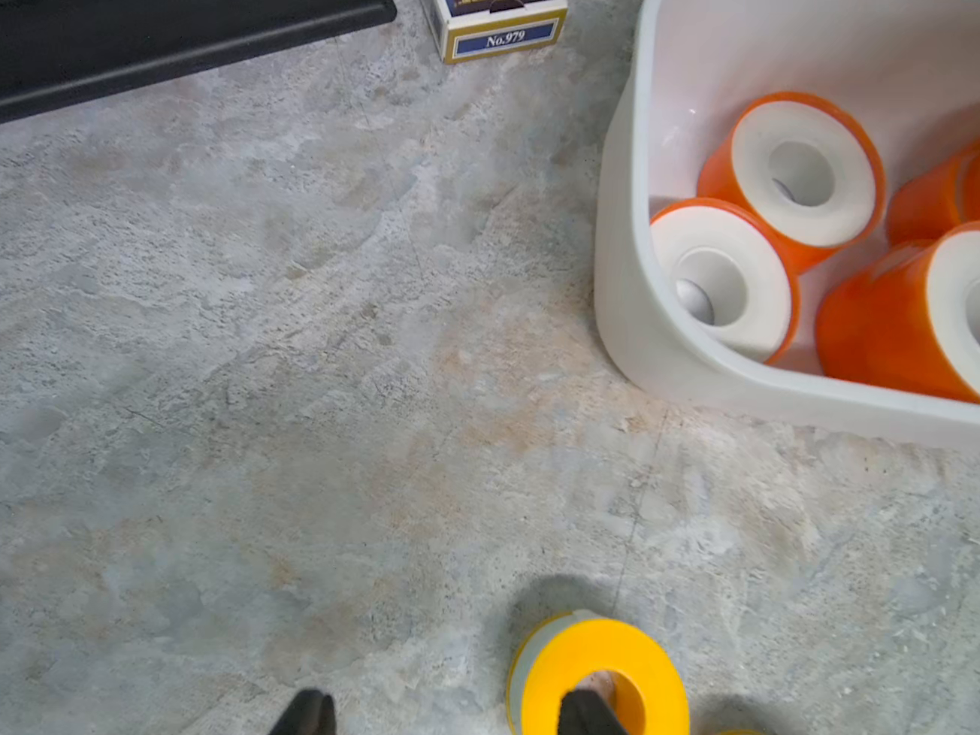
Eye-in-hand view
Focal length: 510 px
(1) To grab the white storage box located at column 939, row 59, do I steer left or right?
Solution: Right, that's it.
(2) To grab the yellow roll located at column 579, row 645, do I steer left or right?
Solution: Right, that's it.
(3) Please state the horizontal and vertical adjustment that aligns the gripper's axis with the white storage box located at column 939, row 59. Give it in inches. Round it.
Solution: It's 8 in to the right and 5 in up.
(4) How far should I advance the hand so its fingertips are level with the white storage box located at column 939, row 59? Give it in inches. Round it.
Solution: Around 8 in to go.
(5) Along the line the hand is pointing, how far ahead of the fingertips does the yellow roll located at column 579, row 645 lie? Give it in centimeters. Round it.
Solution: The yellow roll located at column 579, row 645 is 6 cm ahead.
